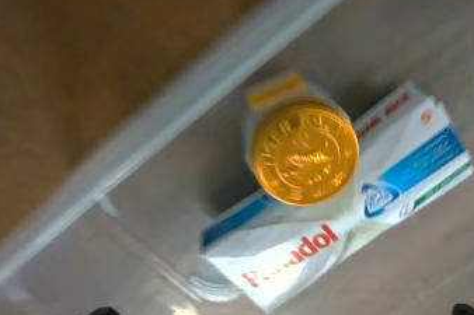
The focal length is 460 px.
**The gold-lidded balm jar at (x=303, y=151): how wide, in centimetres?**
approx. 3.9 centimetres

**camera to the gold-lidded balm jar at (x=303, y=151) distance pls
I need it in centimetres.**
approx. 16.5 centimetres

